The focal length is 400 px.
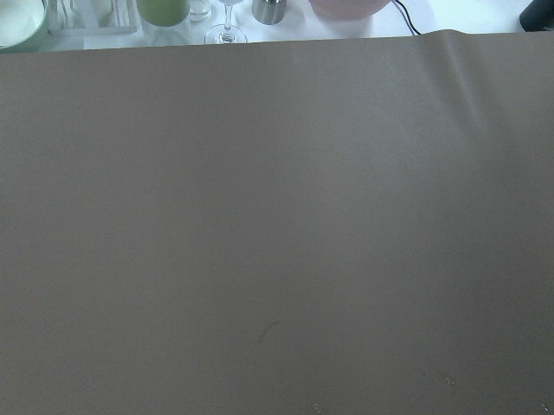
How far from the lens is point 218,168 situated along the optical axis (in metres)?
0.49

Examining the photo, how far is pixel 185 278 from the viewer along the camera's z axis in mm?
441

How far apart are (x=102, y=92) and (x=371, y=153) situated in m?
0.35

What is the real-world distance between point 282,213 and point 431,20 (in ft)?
1.71

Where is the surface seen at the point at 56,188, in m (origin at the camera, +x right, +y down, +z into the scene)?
(-0.248, -0.025, 0.451)

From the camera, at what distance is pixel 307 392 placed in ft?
1.39

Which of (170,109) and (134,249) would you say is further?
(170,109)

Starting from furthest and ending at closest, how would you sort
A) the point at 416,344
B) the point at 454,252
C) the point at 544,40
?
the point at 544,40, the point at 454,252, the point at 416,344

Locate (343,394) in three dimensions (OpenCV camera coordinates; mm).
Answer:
(70, 197, 428)

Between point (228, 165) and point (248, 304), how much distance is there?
0.551ft

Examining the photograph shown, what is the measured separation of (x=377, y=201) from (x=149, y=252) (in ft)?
0.92

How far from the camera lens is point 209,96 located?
51.7 cm

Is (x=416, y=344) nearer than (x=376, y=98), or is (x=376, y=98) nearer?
(x=416, y=344)

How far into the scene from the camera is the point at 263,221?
0.47m

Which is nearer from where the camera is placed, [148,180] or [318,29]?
[148,180]

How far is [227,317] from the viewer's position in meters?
0.43

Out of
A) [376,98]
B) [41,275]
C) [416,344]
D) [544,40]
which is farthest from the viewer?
[544,40]

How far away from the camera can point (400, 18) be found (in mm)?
733

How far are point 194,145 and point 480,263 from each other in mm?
382

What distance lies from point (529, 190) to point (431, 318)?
23.5 centimetres

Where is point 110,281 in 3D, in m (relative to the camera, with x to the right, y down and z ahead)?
(-0.178, 0.076, 0.428)

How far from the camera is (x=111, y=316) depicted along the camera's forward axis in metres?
0.42

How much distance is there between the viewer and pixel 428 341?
1.505 feet
